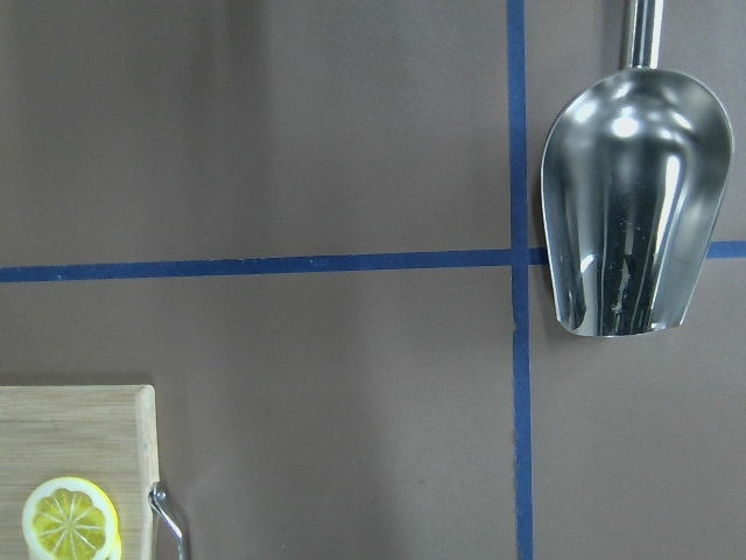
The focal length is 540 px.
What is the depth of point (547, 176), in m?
0.293
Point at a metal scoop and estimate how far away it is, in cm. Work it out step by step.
Position in the image: (630, 197)
Edges: (545, 148), (723, 195)
Span in pixels = sqrt((723 - 545)**2 + (195 - 148)**2) = 184 px
Actual span ~ 9.6 cm
Distance from the camera = focal length * actual span / span in pixels = 540 * 9.6 / 184 = 28.2 cm
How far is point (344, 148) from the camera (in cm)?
32.8
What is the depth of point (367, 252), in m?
0.331
